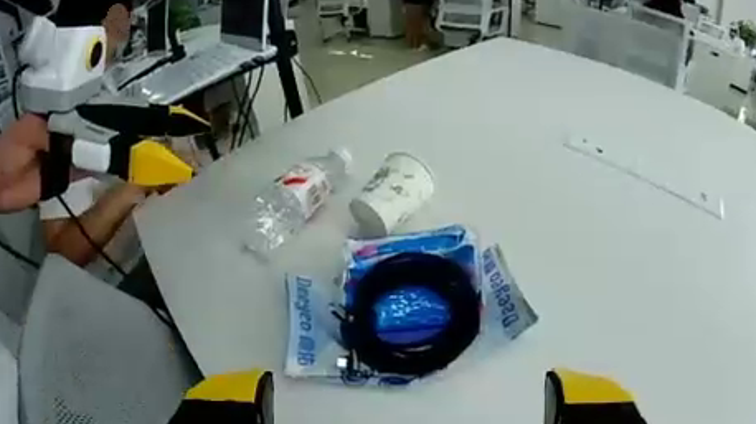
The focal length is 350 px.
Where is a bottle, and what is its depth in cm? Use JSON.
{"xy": [296, 195], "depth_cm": 37.5}
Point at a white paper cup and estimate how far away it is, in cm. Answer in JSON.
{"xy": [400, 188], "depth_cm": 36.0}
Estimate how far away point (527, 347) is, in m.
0.27
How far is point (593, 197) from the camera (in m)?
0.41
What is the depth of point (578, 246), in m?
0.35
